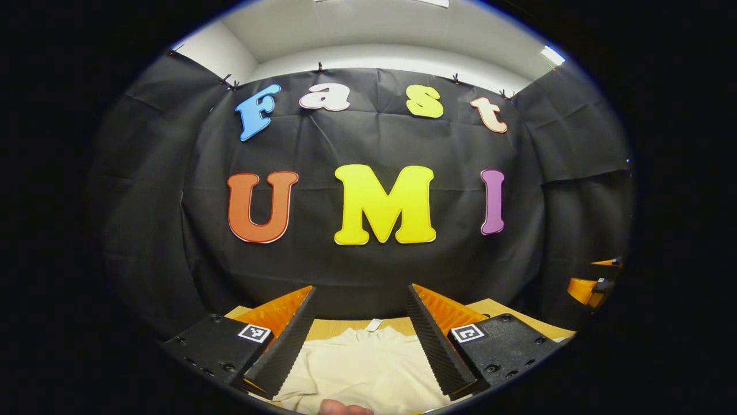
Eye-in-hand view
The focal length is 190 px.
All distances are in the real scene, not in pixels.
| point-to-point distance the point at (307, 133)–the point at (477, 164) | 26.6 inches |
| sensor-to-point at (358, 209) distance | 22.6 inches |
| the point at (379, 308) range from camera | 22.1 inches |
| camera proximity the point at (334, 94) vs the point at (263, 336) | The point at (263, 336) |
